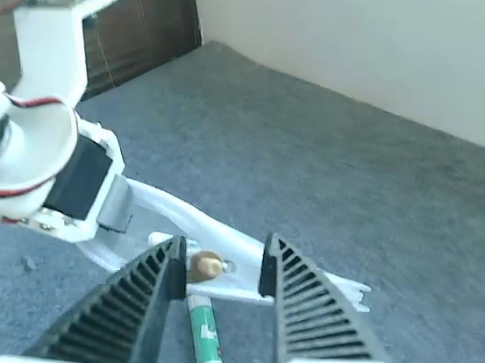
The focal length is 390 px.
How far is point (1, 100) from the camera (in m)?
0.135
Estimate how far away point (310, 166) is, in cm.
46.6
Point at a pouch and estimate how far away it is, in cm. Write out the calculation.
Pixel: (206, 339)
Endpoints: (192, 341), (218, 337)
Apparent span = sqrt((218 - 192)^2 + (341 - 337)^2) = 26 px
Actual span ≈ 2.0 cm
Depth = focal length * actual span / apparent span = 390 * 2.0 / 26 = 30.0 cm
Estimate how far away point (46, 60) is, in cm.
16.7
